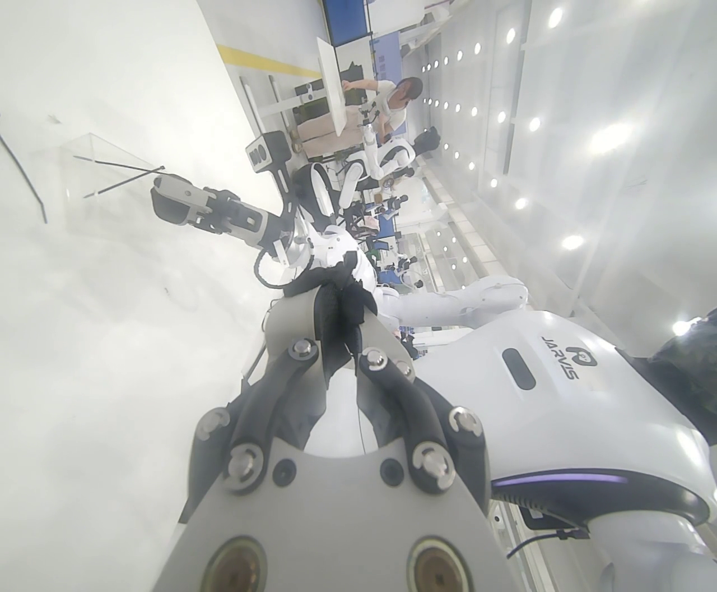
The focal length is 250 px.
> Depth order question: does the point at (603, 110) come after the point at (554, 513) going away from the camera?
yes
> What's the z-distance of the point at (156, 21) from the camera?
16.4 in
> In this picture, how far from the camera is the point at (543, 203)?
162.1 in
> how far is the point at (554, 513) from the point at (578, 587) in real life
196.6 in
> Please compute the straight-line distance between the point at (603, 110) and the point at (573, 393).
184.0 in
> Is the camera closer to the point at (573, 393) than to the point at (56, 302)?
no
